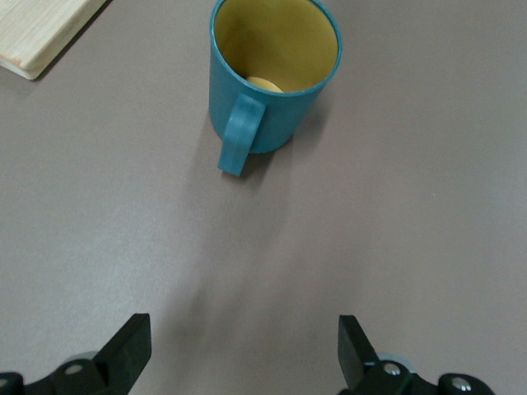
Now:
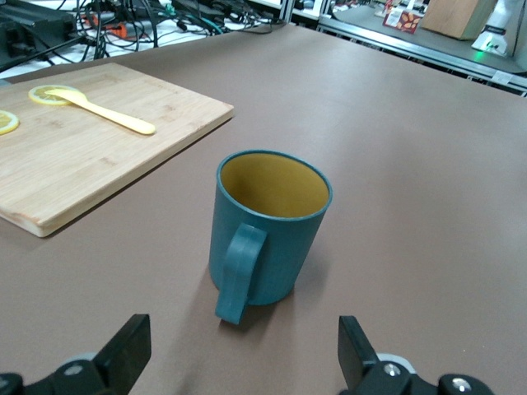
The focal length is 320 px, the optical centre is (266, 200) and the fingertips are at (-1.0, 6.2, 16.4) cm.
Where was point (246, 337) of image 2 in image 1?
[246, 182]
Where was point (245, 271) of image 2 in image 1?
[245, 143]
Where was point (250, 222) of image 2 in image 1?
[249, 94]
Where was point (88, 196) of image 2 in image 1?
[63, 26]
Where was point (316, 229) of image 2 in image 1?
[319, 94]
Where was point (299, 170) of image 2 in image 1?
[307, 11]
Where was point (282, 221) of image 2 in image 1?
[282, 96]
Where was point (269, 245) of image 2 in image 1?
[269, 114]
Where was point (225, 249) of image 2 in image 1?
[224, 122]
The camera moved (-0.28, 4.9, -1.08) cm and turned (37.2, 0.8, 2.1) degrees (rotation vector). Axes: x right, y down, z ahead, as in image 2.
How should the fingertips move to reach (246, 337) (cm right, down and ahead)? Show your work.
In image 1: (246, 182)
Lens distortion: small
Corrected for the turn = (246, 182) rotated by (-37.2, -0.8, -2.1) degrees = (240, 417)
Shift in y = 417 − 337 = 80 px
Pixels from centre = 417 − 200 = 217 px
Depth = (focal length × move down − pixels from centre × move ahead) / shift = (320 × 4.9 − 217 × (-1.08)) / 80 = (1568 − (-234.36)) / 80 = 1802.36 / 80 = 22.5 cm
Right of the camera = (x − centre x) × depth / focal length = (246 − 266) × 22.5 / 320 = -1.4 cm
Down from the camera = (y − centre y) × depth / focal length = (337 − 200) × 22.5 / 320 = 9.6 cm
From the fingertips = (right, down, depth) − fingertips = (-1.4, 9.6, 22.5) − (-1.0, 6.2, 16.4) = (-0.4, 3.4, 6.1) cm
Would the fingertips close on that exact spot? no
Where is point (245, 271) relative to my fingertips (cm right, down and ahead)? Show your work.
In image 1: (245, 143)
Lens distortion: small
Corrected for the turn = (245, 143) rotated by (-37.2, -0.8, -2.1) degrees = (240, 365)
Shift in y = 365 − 271 = 94 px
Pixels from centre = 365 − 200 = 165 px
Depth = (focal length × move down − pixels from centre × move ahead) / shift = (320 × 4.9 − 165 × (-1.08)) / 94 = (1568 − (-178.2)) / 94 = 1746.2 / 94 = 18.6 cm
Right of the camera = (x − centre x) × depth / focal length = (245 − 266) × 18.6 / 320 = -1.2 cm
Down from the camera = (y − centre y) × depth / focal length = (271 − 200) × 18.6 / 320 = 4.1 cm
From the fingertips = (right, down, depth) − fingertips = (-1.2, 4.1, 18.6) − (-1.0, 6.2, 16.4) = (-0.2, -2.1, 2.2) cm
Would the fingertips close on that exact spot? no
